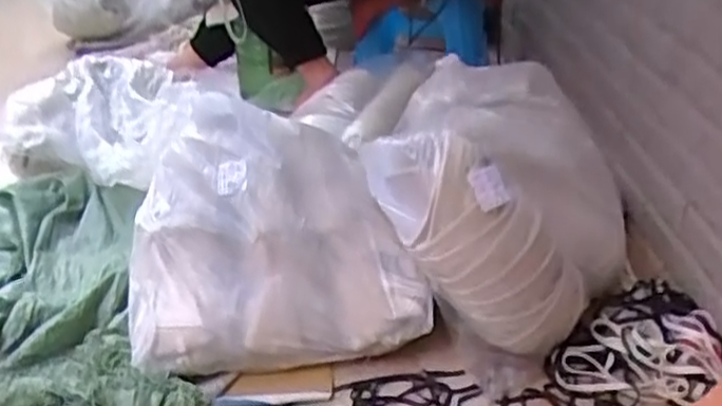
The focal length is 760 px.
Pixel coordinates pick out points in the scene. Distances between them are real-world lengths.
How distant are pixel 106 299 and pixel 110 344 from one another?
105mm

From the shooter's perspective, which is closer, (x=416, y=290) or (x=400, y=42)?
(x=416, y=290)

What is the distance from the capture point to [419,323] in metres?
1.045

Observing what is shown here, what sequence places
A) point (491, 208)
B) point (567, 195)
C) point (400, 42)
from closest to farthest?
point (491, 208) < point (567, 195) < point (400, 42)

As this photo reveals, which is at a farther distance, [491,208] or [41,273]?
[41,273]

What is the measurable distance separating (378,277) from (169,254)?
290mm

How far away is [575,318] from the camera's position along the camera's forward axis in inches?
42.59

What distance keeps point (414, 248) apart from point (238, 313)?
25.2 cm

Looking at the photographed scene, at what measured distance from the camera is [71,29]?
101.04 inches

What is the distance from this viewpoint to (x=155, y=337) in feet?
3.327

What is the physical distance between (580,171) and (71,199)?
94.9 centimetres

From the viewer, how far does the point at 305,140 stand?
3.735ft

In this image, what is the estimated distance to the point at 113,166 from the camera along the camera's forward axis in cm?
148.5

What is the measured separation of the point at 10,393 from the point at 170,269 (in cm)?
25.6

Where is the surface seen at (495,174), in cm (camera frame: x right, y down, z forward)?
(17.8, -3.7, 100.6)

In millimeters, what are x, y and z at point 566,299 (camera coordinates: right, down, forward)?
(288, 135, 1067)

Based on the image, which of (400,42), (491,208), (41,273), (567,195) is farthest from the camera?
(400,42)

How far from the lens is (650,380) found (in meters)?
1.008

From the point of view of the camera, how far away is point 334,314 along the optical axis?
3.441 ft

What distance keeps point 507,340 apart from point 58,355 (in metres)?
0.618

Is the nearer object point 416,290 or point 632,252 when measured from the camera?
point 416,290

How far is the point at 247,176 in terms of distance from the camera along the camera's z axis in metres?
1.084

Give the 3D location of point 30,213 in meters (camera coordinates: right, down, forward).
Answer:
(-0.616, 0.019, 1.416)
